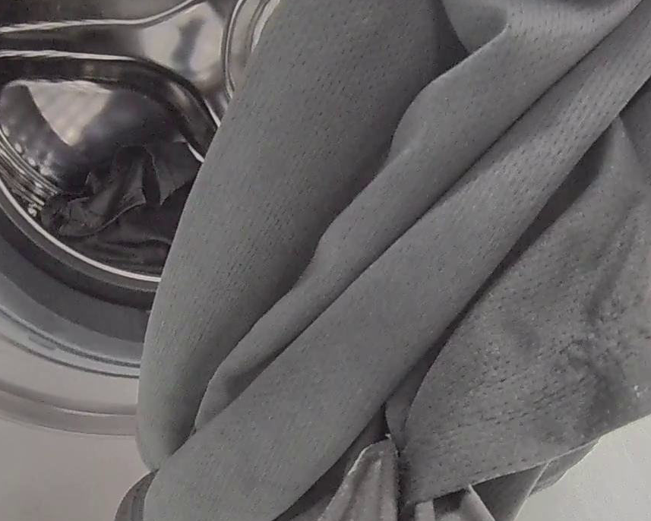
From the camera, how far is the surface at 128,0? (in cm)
33.2
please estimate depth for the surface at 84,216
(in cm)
32.4
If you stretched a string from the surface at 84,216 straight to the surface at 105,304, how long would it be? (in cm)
11.9
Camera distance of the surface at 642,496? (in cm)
78.4
